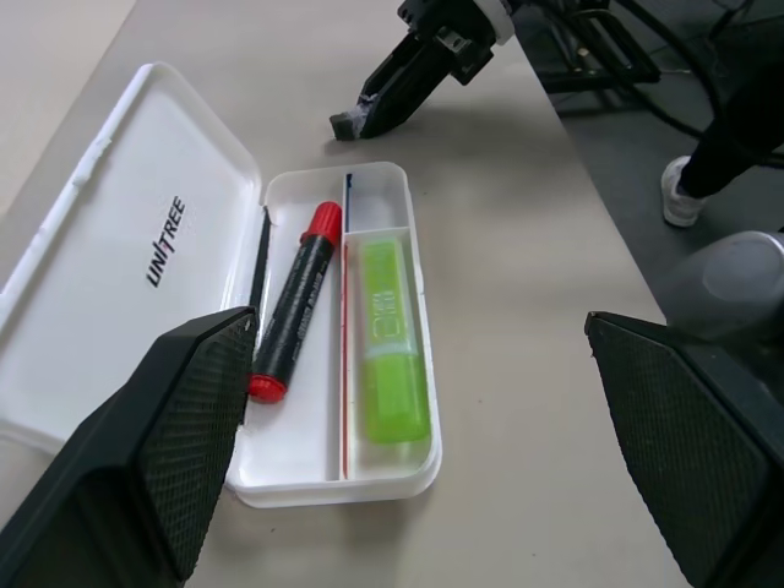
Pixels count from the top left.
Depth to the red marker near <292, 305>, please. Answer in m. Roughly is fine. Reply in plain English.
The estimated depth of the red marker near <292, 305> from the camera is 0.22 metres.

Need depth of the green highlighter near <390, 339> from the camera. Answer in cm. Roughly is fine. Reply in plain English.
From where the picture was taken, the green highlighter near <390, 339> is about 21 centimetres away.

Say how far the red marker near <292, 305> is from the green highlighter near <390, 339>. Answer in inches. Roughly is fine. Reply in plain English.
The vector from the red marker near <292, 305> to the green highlighter near <390, 339> has a length of 2 inches.

